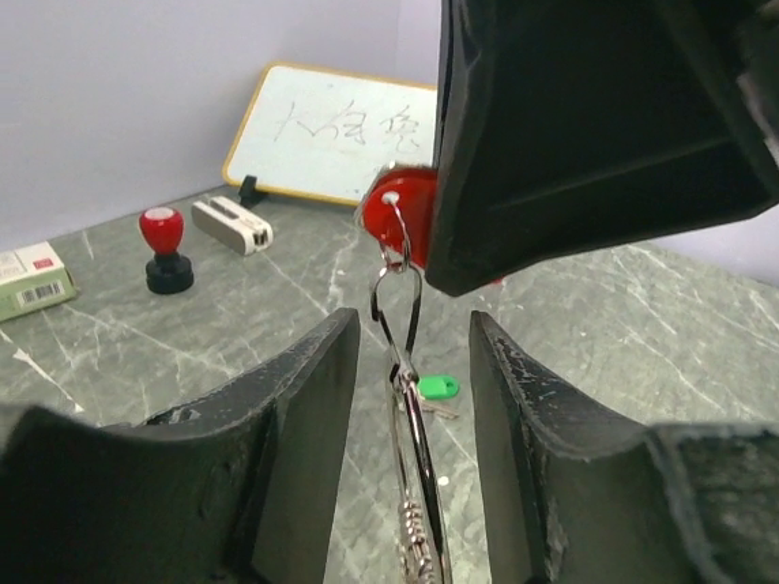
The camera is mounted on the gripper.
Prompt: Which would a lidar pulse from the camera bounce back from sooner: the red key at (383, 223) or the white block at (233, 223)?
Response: The red key.

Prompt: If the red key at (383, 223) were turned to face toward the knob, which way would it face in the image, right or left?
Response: Left.

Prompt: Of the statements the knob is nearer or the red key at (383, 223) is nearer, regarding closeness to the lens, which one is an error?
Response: The knob is nearer.

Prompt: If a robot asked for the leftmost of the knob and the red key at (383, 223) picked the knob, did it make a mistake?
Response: No.

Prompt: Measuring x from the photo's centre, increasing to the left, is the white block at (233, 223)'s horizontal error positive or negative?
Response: Positive.

